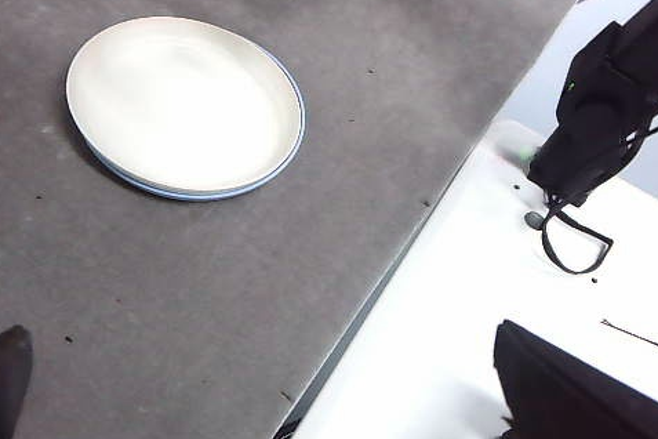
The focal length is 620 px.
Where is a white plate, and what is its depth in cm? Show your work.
Position in the image: (182, 105)
Endpoints: (65, 80), (301, 139)
Size in pixels = sqrt((301 - 65)**2 + (139 - 80)**2) = 243 px
Real size ~ 21.0 cm
Depth = focal length * real size / size in pixels = 620 * 21.0 / 243 = 53.6 cm
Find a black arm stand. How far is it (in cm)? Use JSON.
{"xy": [607, 108], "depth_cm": 50.0}
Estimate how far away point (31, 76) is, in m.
0.567
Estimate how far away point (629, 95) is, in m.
0.485
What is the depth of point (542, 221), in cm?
57.3
